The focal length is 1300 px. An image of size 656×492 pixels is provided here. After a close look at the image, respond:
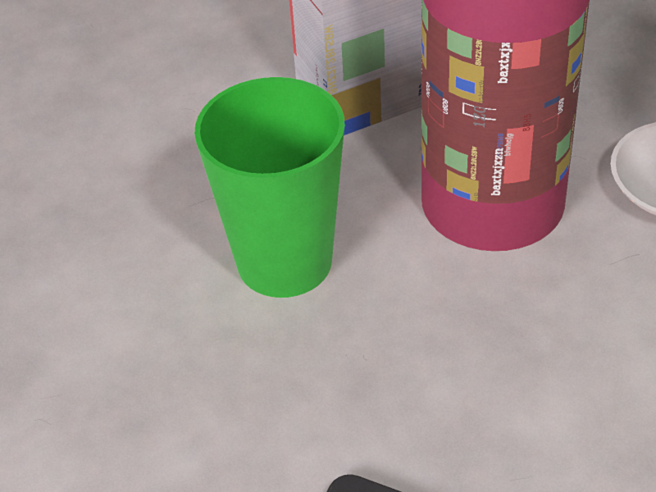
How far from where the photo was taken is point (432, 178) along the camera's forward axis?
756 mm

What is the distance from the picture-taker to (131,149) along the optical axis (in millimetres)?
846

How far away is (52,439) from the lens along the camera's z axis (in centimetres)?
69.2

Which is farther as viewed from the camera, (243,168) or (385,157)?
(385,157)

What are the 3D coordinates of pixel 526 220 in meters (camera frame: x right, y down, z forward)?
(0.115, -0.015, 0.753)

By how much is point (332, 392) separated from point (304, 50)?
0.24 meters

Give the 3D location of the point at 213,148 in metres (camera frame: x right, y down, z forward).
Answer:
(-0.063, -0.054, 0.717)

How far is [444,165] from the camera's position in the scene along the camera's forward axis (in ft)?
2.42

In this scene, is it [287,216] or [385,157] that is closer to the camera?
[287,216]

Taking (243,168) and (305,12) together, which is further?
(305,12)

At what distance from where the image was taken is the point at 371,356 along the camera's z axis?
2.360ft

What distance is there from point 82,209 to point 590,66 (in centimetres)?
35.3

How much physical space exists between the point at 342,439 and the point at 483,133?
18.1cm

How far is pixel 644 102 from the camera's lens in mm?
852

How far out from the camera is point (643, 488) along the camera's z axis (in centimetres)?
65.3

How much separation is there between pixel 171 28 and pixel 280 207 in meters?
0.30

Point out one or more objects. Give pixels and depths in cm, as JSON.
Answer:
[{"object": "cup", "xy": [278, 206], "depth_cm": 68.4}]

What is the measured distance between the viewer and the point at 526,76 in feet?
2.21
